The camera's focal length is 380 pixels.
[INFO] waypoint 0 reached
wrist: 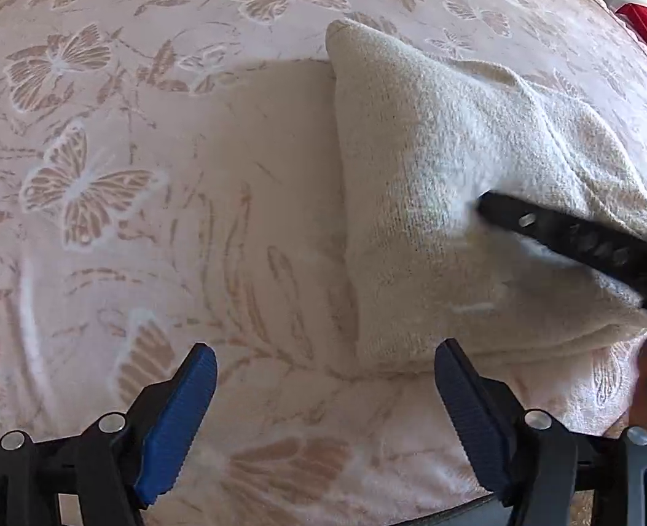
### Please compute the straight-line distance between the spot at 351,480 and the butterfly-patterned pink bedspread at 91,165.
approximately 10.4 inches

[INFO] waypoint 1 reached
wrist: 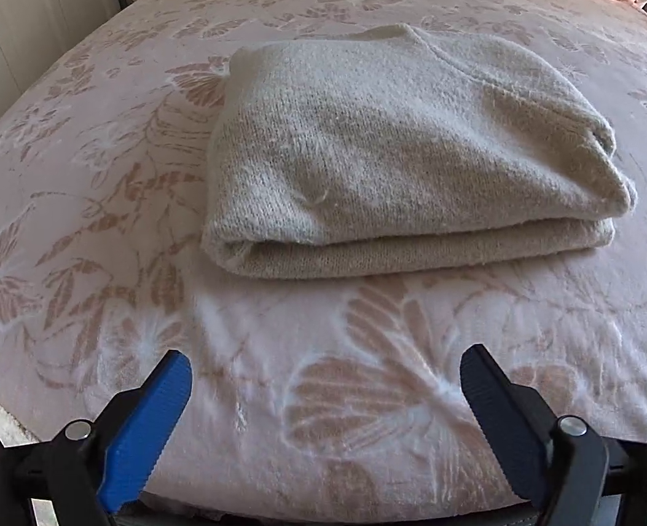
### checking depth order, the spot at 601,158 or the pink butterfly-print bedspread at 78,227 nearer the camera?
the spot at 601,158

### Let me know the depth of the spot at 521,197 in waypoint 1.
approximately 6.8 inches

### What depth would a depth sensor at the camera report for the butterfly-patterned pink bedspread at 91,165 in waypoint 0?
approximately 8.9 inches

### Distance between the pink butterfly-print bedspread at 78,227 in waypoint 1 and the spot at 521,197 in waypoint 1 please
approximately 11.4 inches

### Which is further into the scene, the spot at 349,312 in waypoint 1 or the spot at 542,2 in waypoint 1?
the spot at 542,2 in waypoint 1

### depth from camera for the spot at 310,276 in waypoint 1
approximately 7.8 inches

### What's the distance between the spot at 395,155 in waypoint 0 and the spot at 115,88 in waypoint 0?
approximately 9.4 inches

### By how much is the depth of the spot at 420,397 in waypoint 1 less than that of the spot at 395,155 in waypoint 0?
1.5 inches

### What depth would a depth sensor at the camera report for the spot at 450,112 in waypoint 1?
approximately 8.0 inches

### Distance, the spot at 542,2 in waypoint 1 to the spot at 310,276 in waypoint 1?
approximately 36.0 inches

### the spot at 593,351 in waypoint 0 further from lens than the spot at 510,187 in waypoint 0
yes

